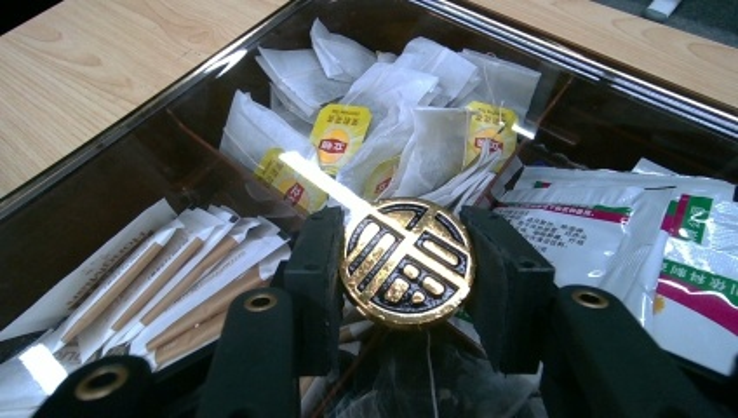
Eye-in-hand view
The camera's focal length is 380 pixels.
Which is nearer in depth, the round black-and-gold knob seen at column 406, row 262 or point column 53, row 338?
round black-and-gold knob seen at column 406, row 262
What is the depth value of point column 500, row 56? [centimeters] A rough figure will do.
18
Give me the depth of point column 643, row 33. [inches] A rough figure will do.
10
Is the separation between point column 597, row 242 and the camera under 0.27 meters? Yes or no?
Yes
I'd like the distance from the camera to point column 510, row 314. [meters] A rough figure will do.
0.07
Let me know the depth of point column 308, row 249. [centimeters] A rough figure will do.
8
